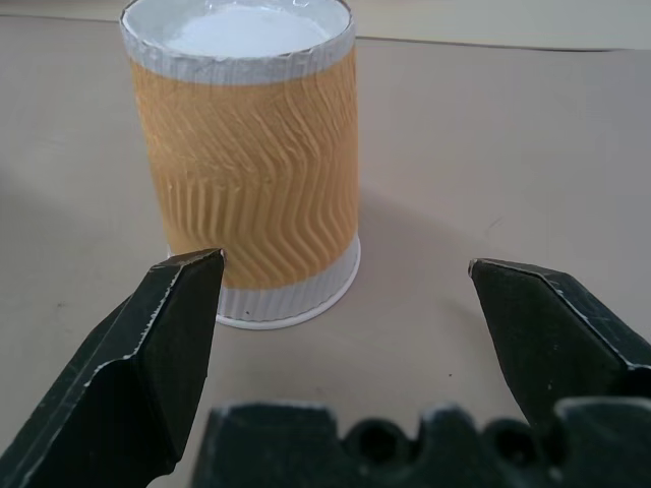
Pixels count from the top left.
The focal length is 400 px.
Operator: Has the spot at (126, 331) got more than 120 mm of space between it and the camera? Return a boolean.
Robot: false
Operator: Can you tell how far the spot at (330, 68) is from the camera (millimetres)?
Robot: I'd say 96 mm.
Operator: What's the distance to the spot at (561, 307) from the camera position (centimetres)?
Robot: Roughly 7.0 cm from the viewpoint.
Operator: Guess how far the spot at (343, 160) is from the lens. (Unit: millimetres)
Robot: The camera is 112 mm from the spot at (343, 160).
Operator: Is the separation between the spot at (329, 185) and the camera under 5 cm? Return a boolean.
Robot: false
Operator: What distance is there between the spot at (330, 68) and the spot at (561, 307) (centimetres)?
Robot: 7.1 cm
